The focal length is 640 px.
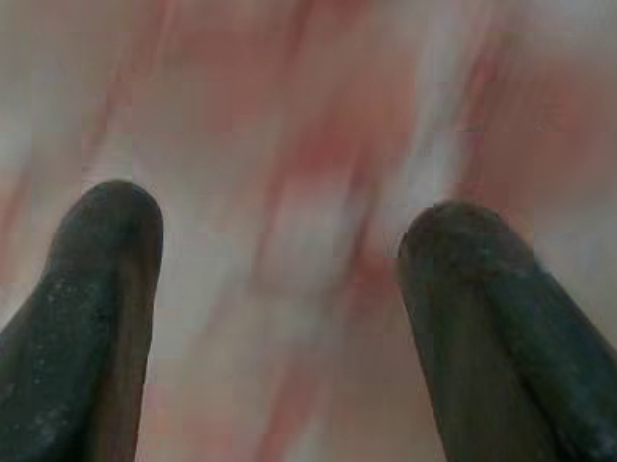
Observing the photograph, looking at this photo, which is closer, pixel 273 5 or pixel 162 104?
pixel 273 5

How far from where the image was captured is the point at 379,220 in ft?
0.624

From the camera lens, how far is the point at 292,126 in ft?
0.590

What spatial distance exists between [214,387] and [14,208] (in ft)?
0.340

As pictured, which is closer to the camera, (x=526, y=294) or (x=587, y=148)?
(x=526, y=294)

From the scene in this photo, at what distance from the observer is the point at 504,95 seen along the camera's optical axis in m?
0.161

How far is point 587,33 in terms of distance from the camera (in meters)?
0.149

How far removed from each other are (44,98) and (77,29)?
0.096ft

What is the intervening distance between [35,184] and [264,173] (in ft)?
0.289

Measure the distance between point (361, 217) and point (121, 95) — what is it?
8.1cm

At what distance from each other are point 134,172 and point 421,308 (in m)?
0.130

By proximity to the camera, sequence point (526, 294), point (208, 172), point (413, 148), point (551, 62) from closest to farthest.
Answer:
point (526, 294) → point (551, 62) → point (413, 148) → point (208, 172)

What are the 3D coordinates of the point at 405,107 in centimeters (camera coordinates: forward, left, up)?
(16.9, -2.5, 3.2)

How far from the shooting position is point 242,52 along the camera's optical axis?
171 mm

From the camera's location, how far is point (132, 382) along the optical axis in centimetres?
7.2

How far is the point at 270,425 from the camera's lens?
10.14 inches

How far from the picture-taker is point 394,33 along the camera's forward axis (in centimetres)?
15.8

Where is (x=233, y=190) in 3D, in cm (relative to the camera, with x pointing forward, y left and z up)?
(19.7, 2.4, 1.3)

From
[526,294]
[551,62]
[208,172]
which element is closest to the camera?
[526,294]

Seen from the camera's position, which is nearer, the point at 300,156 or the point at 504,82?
the point at 504,82

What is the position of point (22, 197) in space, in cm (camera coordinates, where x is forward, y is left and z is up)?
(22.3, 10.4, 1.2)

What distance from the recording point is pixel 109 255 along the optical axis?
7.4 centimetres
